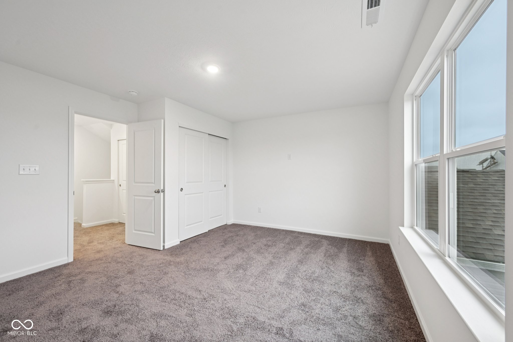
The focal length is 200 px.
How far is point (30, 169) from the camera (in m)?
2.379
